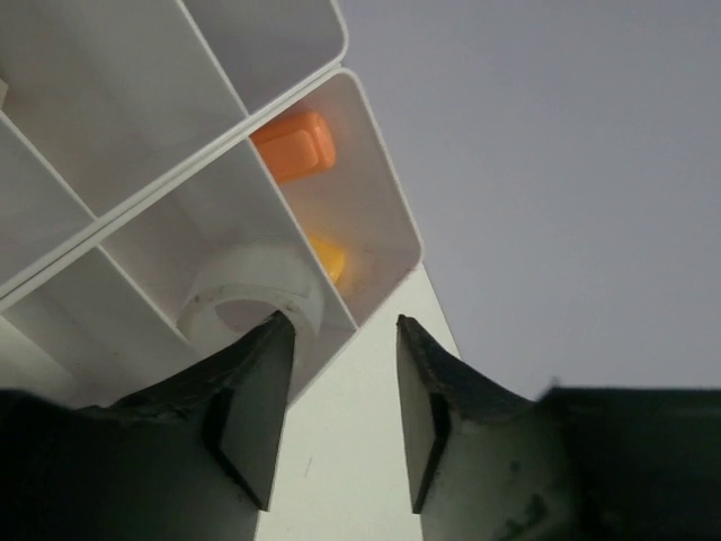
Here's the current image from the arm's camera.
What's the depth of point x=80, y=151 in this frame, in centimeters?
The camera is 17.3 centimeters from point x=80, y=151.

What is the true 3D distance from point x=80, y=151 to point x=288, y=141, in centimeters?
Around 8.4 centimeters.

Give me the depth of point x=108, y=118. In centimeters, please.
15.6 centimeters or so.

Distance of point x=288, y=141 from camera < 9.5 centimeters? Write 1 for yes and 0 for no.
0

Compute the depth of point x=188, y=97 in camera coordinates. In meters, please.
About 0.139 meters.

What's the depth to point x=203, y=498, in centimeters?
6.9 centimeters.

